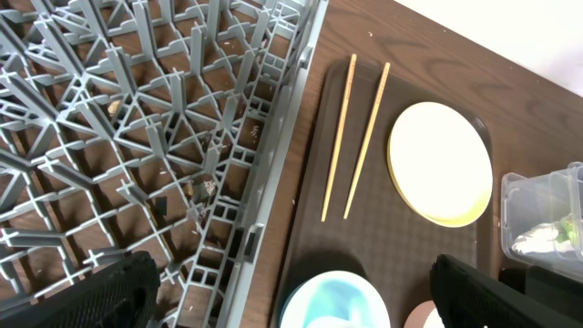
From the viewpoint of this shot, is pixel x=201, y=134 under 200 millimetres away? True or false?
false
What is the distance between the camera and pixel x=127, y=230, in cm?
approx. 29.2 centimetres
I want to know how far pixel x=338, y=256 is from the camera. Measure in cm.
approx. 35.7 centimetres
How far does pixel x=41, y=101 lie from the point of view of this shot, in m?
approx. 0.256 metres
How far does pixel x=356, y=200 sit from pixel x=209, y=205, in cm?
approx. 18.5 centimetres
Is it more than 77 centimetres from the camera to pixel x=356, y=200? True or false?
false
